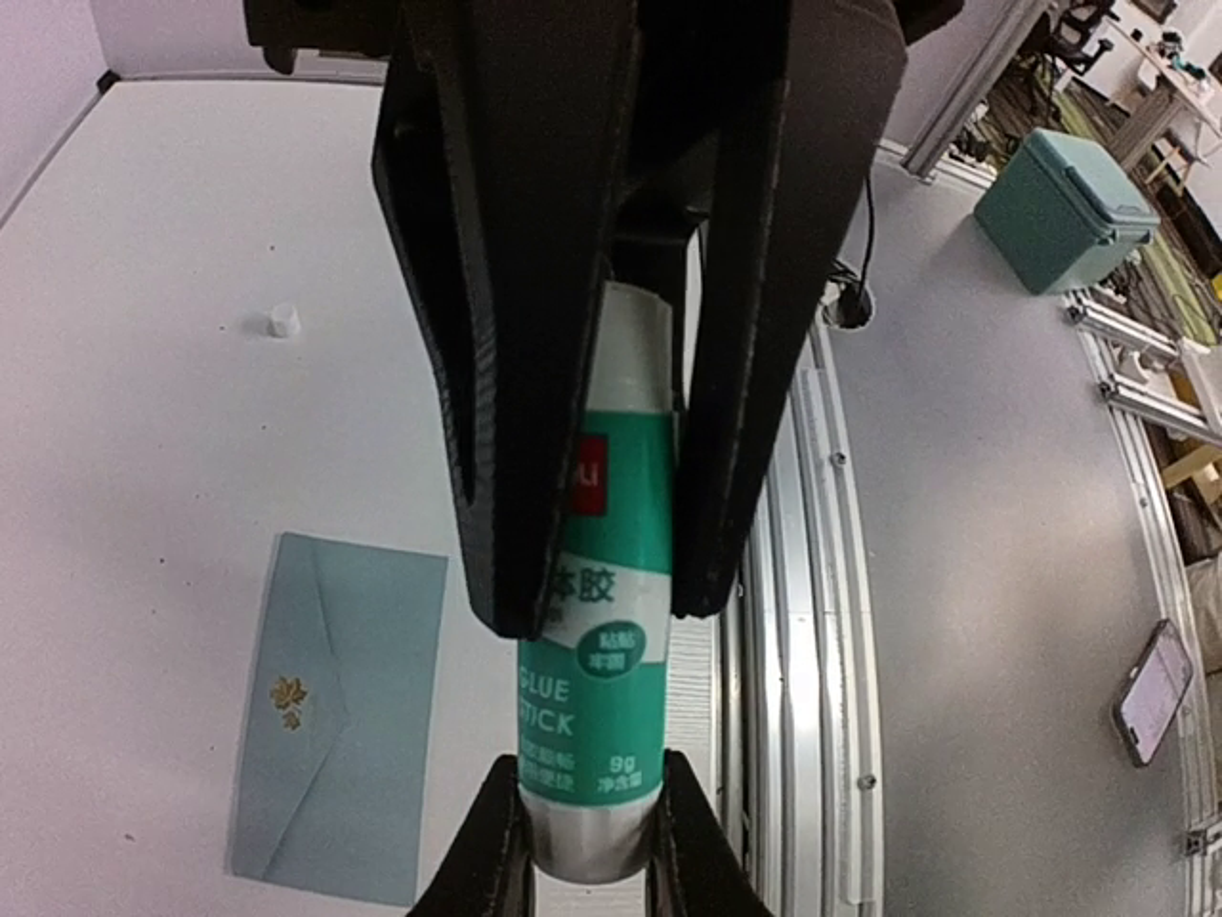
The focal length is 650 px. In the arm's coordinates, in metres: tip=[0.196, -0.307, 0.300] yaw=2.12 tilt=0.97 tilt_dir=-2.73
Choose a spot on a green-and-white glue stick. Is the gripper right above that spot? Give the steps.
Green-and-white glue stick: pixel (592, 707)
Where the gripper would land: (591, 782)
Offset right in the picture ≈ -0.006 m
Offset up in the picture ≈ 0.009 m
Picture right, in the arm's axes = (cos(yaw), sin(yaw)) = (cos(2.12), sin(2.12)) = (-0.522, 0.853)
Picture up, in the arm's axes = (-sin(yaw), cos(yaw)) = (-0.853, -0.522)
Move = offset right × picture right + offset up × picture up = -0.006 × (-0.522, 0.853) + 0.009 × (-0.853, -0.522) = (-0.005, -0.010) m
New position = tip + move = (0.196, -0.307) + (-0.005, -0.010) = (0.191, -0.317) m
Distance to move = √((-0.005)² + (-0.010)²) = 0.011 m
Lined up (within 0.02 m)? 0.011 < 0.02, so yes
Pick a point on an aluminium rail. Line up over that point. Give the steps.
Aluminium rail: pixel (821, 631)
Where the gripper would land: (591, 782)
Offset right in the picture ≈ 0.221 m
Offset up in the picture ≈ 0.096 m
Picture right, in the arm's axes = (cos(yaw), sin(yaw)) = (cos(2.12), sin(2.12)) = (-0.522, 0.853)
Picture up, in the arm's axes = (-sin(yaw), cos(yaw)) = (-0.853, -0.522)
Move = offset right × picture right + offset up × picture up = 0.221 × (-0.522, 0.853) + 0.096 × (-0.853, -0.522) = (-0.197, 0.138) m
New position = tip + move = (0.196, -0.307) + (-0.197, 0.138) = (-0.001, -0.169) m
Distance to move = √((-0.197)² + 0.138²) = 0.241 m
Lined up before moving (within 0.02 m)? 0.241 ≥ 0.02, so no
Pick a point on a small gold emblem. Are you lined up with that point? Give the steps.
Small gold emblem: pixel (289, 700)
Where the gripper would land: (591, 782)
Offset right in the picture ≈ -0.125 m
Offset up in the picture ≈ 0.035 m
Picture right, in the arm's axes = (cos(yaw), sin(yaw)) = (cos(2.12), sin(2.12)) = (-0.522, 0.853)
Picture up, in the arm's axes = (-sin(yaw), cos(yaw)) = (-0.853, -0.522)
Move = offset right × picture right + offset up × picture up = -0.125 × (-0.522, 0.853) + 0.035 × (-0.853, -0.522) = (0.035, -0.125) m
New position = tip + move = (0.196, -0.307) + (0.035, -0.125) = (0.231, -0.432) m
Distance to move = √(0.035² + (-0.125)²) = 0.130 m
Lined up (within 0.02 m)? 0.130 ≥ 0.02, so no
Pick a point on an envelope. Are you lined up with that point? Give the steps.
Envelope: pixel (344, 717)
Where the gripper would land: (591, 782)
Offset right in the picture ≈ -0.090 m
Offset up in the picture ≈ 0.029 m
Picture right, in the arm's axes = (cos(yaw), sin(yaw)) = (cos(2.12), sin(2.12)) = (-0.522, 0.853)
Picture up, in the arm's axes = (-sin(yaw), cos(yaw)) = (-0.853, -0.522)
Move = offset right × picture right + offset up × picture up = -0.090 × (-0.522, 0.853) + 0.029 × (-0.853, -0.522) = (0.022, -0.092) m
New position = tip + move = (0.196, -0.307) + (0.022, -0.092) = (0.218, -0.399) m
Distance to move = √(0.022² + (-0.092)²) = 0.095 m
Lined up (within 0.02 m)? 0.095 ≥ 0.02, so no
